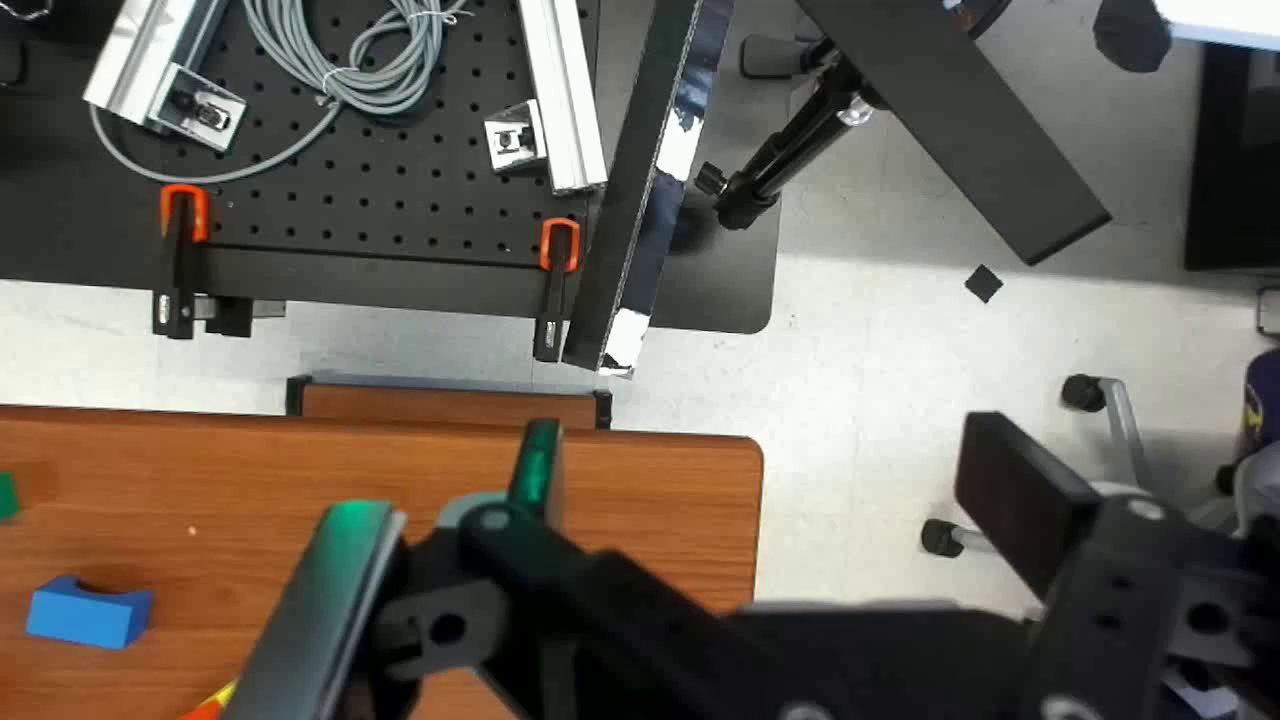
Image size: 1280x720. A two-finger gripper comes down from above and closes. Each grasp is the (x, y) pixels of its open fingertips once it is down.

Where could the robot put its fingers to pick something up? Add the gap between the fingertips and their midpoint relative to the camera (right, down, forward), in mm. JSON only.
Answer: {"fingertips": [[156, 260], [209, 265]], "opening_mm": 35, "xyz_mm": [-327, -71, 525]}

